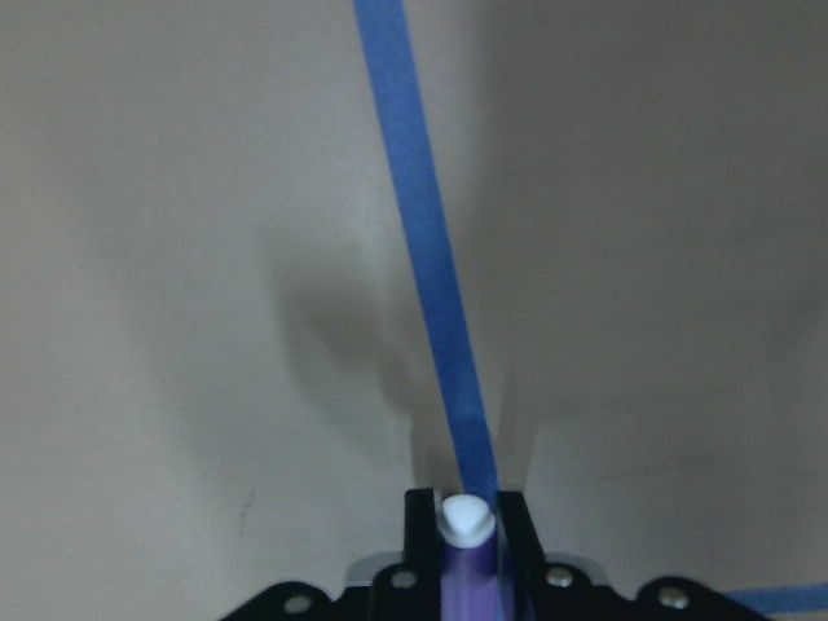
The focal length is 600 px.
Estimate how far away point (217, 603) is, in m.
0.189
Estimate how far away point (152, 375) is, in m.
0.160
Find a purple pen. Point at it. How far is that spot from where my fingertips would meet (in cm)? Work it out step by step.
Where the fingertips would meet: pixel (464, 528), depth ≈ 16.0 cm
Purple pen: pixel (463, 520), depth ≈ 13.9 cm
Forward = object depth − fingertip depth = 13.9 − 16.0 = -2.1 cm
Right of the fingertips ≈ -0.2 cm
Down from the fingertips ≈ -0.9 cm
Straight-line distance = √(forward² + right² + down²) = √((-2.1)² + (-0.2)² + (-0.9)²) = 2.3 cm
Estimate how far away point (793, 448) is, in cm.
15.2
